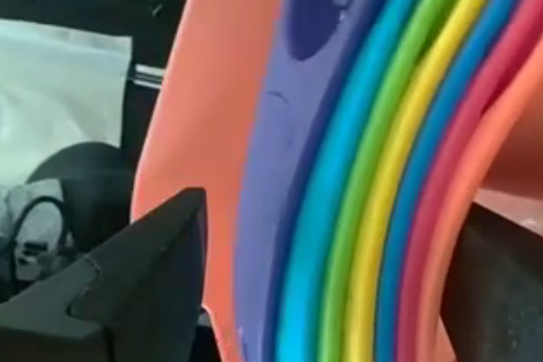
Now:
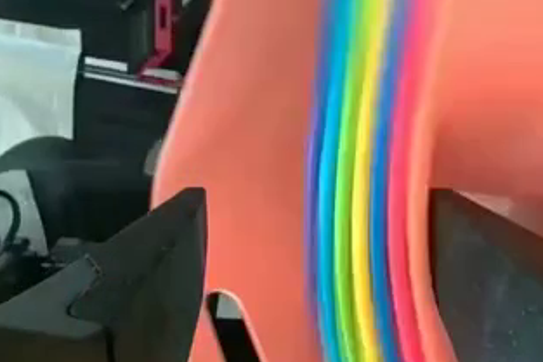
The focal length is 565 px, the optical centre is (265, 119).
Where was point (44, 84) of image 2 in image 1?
[95, 90]
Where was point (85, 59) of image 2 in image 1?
[137, 67]
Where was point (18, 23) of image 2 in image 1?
[71, 30]
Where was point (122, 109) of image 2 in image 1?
hidden
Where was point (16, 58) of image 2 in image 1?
[69, 64]
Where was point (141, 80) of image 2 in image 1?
hidden
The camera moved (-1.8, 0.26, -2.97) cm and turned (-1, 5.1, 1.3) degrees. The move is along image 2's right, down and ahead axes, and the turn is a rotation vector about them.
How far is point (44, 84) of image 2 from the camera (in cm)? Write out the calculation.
Same point in image 1: (95, 90)
Lens distortion: small
With the camera's turn undone = (95, 90) rotated by (1, -5.1, -1.3) degrees = (38, 84)
Disparity in x = 38 − 44 = -6 px, too small to triangulate
Depth ≈ 256.5 cm
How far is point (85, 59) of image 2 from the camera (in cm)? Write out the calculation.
Same point in image 1: (137, 67)
Lens distortion: small
With the camera's turn undone = (137, 67) rotated by (1, -5.1, -1.3) degrees = (81, 59)
Disparity in x = 81 − 85 = -4 px, too small to triangulate
Depth ≈ 268.2 cm
